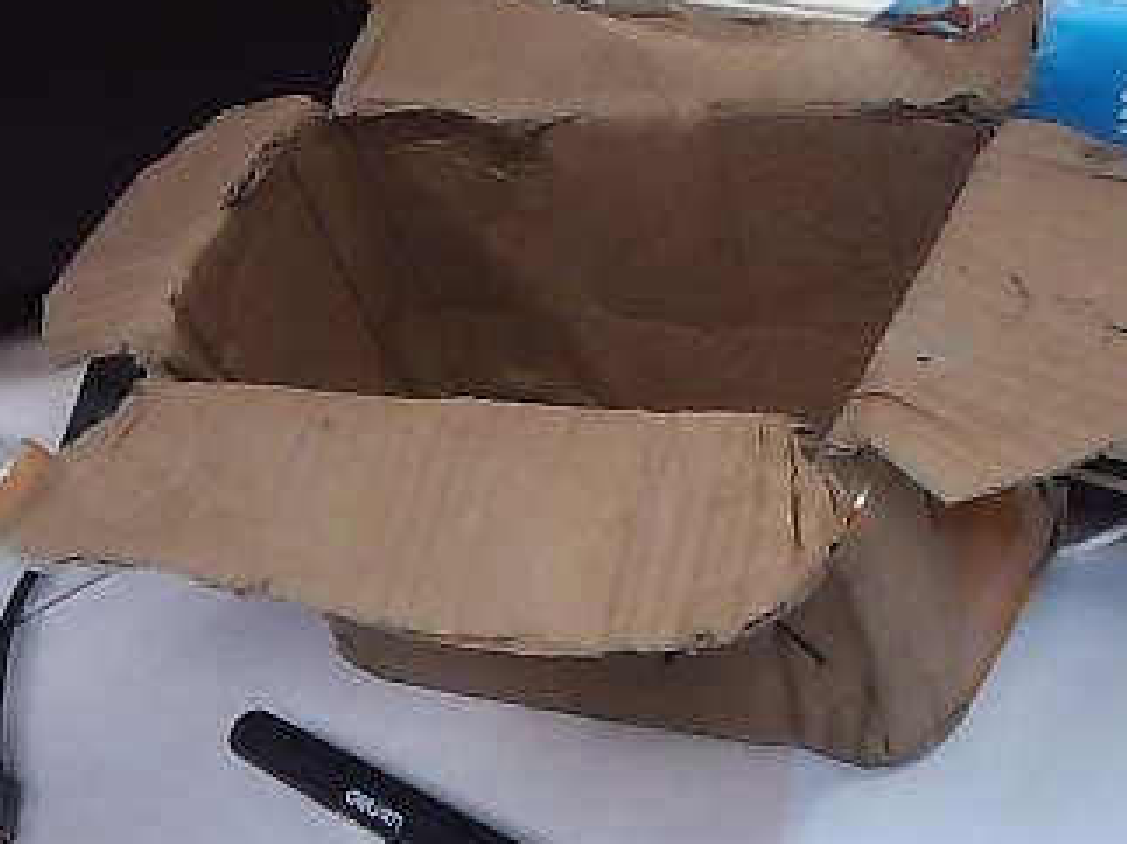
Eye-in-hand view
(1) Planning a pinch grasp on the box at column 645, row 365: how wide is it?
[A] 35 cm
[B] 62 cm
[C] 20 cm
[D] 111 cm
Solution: C
